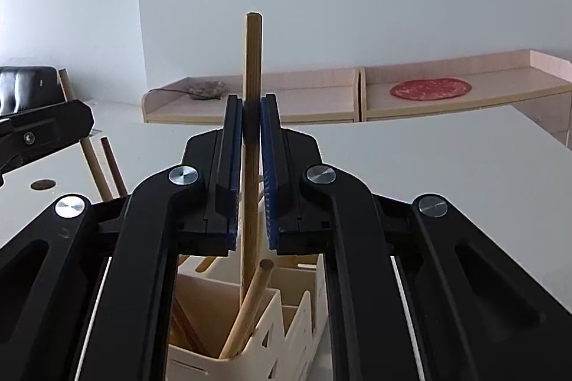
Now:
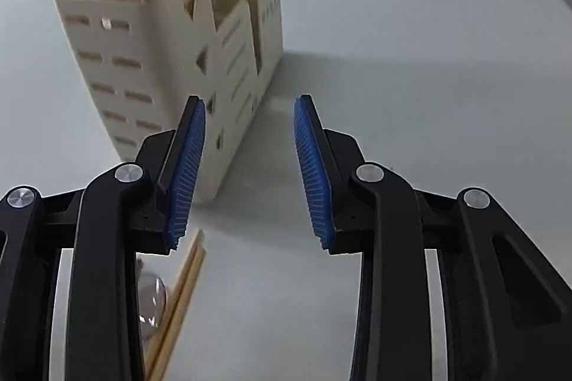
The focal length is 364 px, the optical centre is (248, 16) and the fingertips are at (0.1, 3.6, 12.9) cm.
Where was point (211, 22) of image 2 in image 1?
[281, 334]
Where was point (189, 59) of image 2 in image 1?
[263, 379]
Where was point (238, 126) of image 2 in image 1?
out of view
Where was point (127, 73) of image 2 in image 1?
out of view
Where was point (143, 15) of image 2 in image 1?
[228, 370]
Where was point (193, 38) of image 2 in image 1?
[267, 361]
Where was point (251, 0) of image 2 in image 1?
[312, 293]
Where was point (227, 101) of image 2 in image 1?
out of view
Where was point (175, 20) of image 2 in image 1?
[254, 360]
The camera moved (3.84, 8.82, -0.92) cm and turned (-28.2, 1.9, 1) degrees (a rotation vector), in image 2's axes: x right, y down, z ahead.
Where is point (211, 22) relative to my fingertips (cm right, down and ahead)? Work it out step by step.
In image 1: (281, 334)
Lens distortion: too large to triangulate
Depth by eye ≈ 23.5 cm
Right of the camera = (x - centre x) × depth / focal length = (211 - 248) × 23.5 / 364 = -2.4 cm
Down from the camera = (y - centre y) × depth / focal length = (22 - 16) × 23.5 / 364 = 0.4 cm
Offset = (right, down, depth) - fingertips = (-2.4, 0.4, 23.5) - (0.1, 3.6, 12.9) = (-2.5, -3.2, 10.6) cm
Between the fingers? no
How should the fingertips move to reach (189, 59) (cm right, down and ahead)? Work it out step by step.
In image 1: (263, 379)
Lens distortion: too large to triangulate
Depth by eye ≈ 20.9 cm
Right of the camera = (x - centre x) × depth / focal length = (189 - 248) × 20.9 / 364 = -3.4 cm
Down from the camera = (y - centre y) × depth / focal length = (59 - 16) × 20.9 / 364 = 2.5 cm
Offset = (right, down, depth) - fingertips = (-3.4, 2.5, 20.9) - (0.1, 3.6, 12.9) = (-3.5, -1.1, 8.0) cm
Between the fingers? no
